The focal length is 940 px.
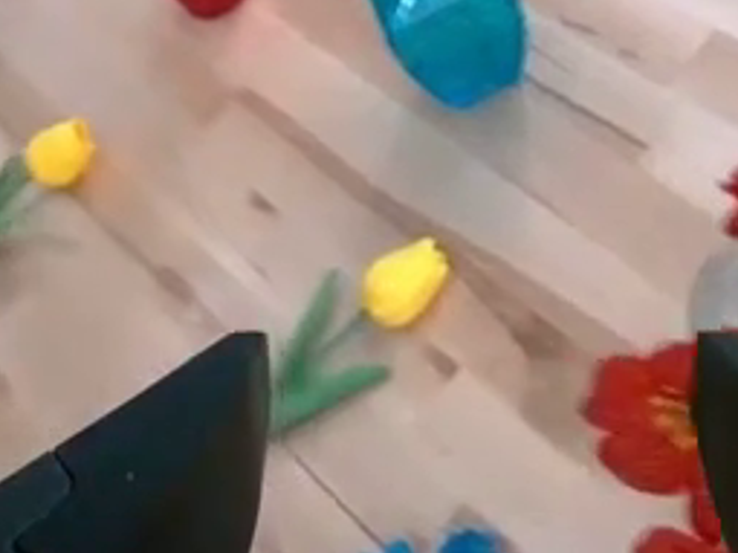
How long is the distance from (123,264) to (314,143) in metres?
0.131

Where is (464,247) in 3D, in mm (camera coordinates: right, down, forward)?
(49, -15, 480)

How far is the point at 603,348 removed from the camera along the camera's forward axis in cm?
43.7

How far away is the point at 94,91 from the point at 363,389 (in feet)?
0.930

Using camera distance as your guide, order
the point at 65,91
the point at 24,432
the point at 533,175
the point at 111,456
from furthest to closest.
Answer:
1. the point at 65,91
2. the point at 24,432
3. the point at 533,175
4. the point at 111,456

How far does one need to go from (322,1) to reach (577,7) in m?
0.158

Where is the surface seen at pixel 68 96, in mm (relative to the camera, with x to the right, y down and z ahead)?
(-195, -117, 617)

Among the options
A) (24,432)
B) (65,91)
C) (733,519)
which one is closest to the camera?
(733,519)

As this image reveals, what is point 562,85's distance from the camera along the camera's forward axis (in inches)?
19.39

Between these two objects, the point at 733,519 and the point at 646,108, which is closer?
the point at 733,519

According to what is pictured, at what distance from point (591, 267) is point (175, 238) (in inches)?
9.37

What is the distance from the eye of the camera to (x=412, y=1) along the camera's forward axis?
42.6cm

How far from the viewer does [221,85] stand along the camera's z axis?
57.5 centimetres

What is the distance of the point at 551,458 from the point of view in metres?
0.427

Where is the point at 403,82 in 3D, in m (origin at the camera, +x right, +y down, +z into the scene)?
(0.020, -0.110, 0.529)

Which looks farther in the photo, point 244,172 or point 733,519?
point 244,172

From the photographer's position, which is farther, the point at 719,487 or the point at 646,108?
the point at 646,108

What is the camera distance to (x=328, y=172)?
52.5cm

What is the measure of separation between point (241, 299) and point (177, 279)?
1.73 inches

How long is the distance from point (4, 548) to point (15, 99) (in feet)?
2.043

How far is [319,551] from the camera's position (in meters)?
0.450

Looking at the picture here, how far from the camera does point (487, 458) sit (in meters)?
0.438

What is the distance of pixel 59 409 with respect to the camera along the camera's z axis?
1.743 ft
